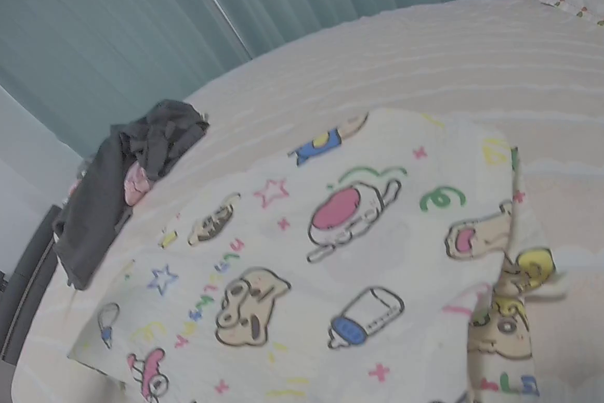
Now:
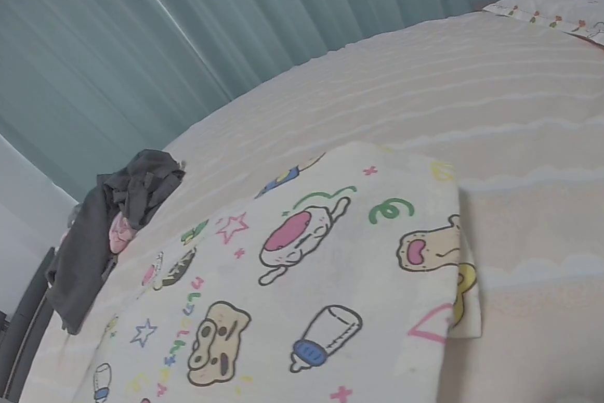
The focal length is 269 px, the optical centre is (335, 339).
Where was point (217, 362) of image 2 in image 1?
moved
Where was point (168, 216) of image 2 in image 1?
[193, 166]
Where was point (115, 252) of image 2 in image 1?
[130, 204]
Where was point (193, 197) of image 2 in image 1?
[223, 147]
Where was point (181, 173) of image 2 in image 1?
[205, 125]
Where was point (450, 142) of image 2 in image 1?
[525, 120]
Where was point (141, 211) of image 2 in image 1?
[160, 162]
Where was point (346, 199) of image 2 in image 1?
moved
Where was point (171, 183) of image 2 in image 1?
[195, 134]
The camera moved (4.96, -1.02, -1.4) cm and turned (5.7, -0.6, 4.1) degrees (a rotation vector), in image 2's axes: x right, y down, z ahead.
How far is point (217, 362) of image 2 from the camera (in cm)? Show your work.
Same point in image 1: it moved, so can't triangulate
Estimated depth ≈ 13.5 cm
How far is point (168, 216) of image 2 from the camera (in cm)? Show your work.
Same point in image 1: (193, 166)
Lens distortion: too large to triangulate
Estimated depth ≈ 40.0 cm
